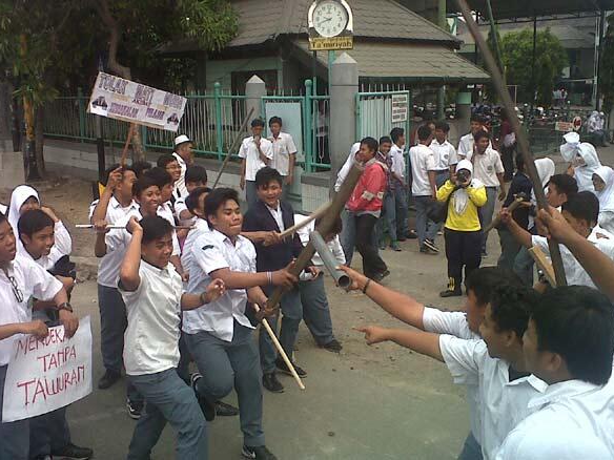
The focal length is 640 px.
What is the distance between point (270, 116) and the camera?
34.1 ft

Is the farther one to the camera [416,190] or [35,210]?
[416,190]

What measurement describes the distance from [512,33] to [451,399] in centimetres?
3620

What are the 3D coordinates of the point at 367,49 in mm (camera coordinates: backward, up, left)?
(-12329, 3464, -1161)

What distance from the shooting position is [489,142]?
8462 millimetres

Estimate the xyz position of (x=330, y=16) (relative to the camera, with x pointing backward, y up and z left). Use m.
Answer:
(-9.05, 3.02, -0.33)

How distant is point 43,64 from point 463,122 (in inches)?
326

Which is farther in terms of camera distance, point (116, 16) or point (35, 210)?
point (116, 16)

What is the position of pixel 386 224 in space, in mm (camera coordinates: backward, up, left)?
(-9164, 83, -1133)

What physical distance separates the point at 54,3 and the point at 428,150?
7.61 m

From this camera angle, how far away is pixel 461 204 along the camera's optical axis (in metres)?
6.83

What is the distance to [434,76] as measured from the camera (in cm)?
1189

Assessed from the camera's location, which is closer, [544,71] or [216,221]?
[216,221]

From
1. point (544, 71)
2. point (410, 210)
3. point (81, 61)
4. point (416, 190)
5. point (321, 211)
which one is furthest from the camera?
point (544, 71)

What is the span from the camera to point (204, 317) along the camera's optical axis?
3774 millimetres

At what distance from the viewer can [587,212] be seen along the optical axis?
3982mm

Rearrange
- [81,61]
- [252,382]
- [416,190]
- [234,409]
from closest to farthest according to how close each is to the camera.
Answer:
[252,382]
[234,409]
[416,190]
[81,61]

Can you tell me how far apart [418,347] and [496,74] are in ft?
3.97

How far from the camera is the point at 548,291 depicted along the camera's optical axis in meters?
1.98

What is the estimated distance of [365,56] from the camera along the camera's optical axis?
11.9 metres

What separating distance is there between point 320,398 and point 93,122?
38.8 feet

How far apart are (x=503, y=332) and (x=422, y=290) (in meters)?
4.91

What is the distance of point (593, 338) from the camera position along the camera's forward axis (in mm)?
1778
